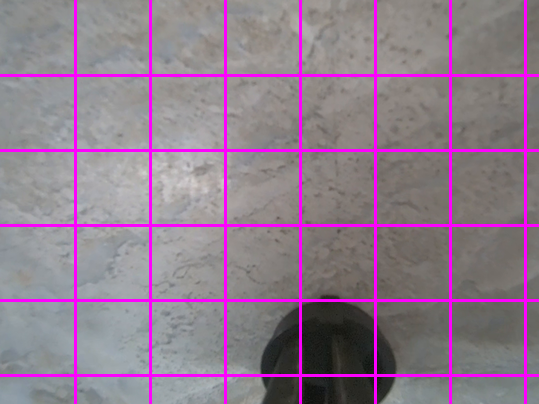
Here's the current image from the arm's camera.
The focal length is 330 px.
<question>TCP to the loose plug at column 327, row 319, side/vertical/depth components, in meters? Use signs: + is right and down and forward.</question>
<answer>(0.002, -0.012, -0.001)</answer>
